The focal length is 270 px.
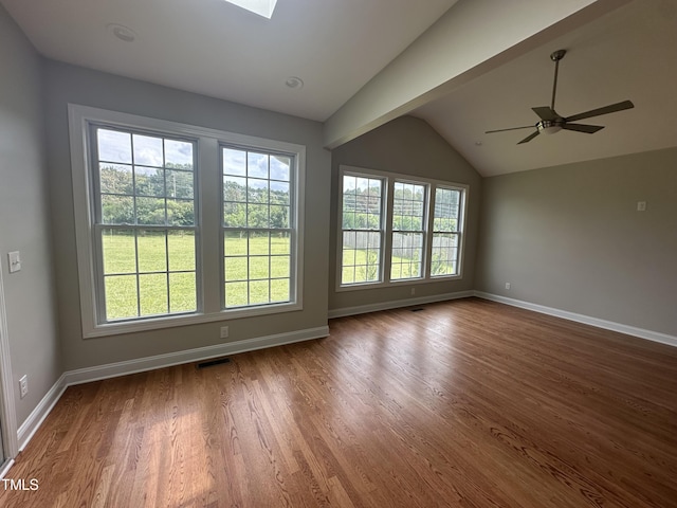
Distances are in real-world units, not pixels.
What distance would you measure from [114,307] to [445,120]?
5231 mm

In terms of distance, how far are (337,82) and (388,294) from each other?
3.40 meters

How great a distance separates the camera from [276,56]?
212cm

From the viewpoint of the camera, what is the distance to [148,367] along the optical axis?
8.37 ft

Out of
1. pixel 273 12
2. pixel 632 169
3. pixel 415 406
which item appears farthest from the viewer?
pixel 632 169

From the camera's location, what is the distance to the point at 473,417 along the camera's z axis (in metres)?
2.06

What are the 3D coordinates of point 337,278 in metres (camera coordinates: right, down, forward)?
(-0.01, 0.40, 4.21)

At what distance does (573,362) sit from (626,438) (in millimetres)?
1249

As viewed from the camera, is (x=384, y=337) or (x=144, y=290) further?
(x=384, y=337)

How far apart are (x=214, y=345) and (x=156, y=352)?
0.52 meters

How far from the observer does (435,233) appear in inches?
208

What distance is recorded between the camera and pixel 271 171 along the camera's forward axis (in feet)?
10.0

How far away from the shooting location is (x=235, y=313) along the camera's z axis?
2.92 meters

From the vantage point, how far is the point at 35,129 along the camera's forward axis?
75.0 inches

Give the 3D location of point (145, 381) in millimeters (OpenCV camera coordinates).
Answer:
(-1731, 1143, 2377)

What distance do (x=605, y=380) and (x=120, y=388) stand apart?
14.9 feet

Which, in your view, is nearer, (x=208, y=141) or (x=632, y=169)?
(x=208, y=141)

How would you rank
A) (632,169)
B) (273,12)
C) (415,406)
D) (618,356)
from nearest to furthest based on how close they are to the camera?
(273,12) < (415,406) < (618,356) < (632,169)

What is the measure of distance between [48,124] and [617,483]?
4555 mm

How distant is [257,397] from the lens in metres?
2.21

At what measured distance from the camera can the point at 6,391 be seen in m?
1.53

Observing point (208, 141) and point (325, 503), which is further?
point (208, 141)

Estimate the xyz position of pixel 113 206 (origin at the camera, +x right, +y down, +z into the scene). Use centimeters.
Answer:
(-201, -42, 237)
